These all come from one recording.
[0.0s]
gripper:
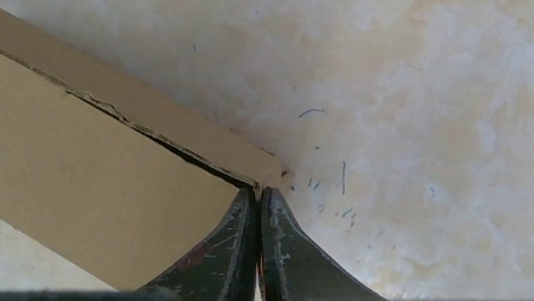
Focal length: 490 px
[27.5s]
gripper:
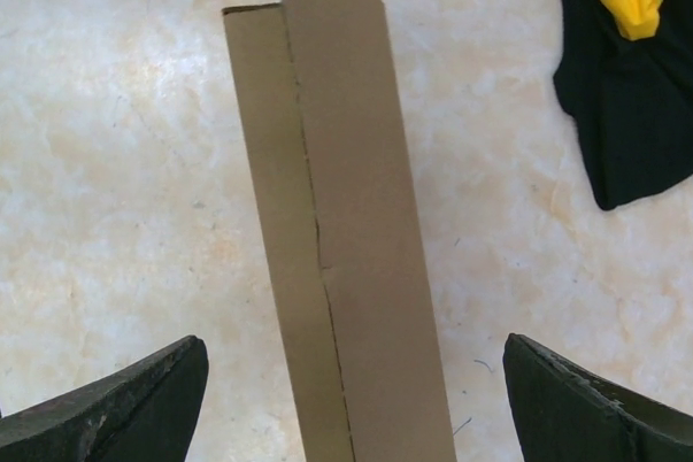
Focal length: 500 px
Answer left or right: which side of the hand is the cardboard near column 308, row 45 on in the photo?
Left
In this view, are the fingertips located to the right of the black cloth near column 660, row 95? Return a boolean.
False
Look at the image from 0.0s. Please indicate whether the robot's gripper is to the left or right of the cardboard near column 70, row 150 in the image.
Right
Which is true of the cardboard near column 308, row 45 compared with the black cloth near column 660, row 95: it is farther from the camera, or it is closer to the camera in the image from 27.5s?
Closer
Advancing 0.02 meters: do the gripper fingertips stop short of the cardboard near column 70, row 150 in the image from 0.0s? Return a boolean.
True
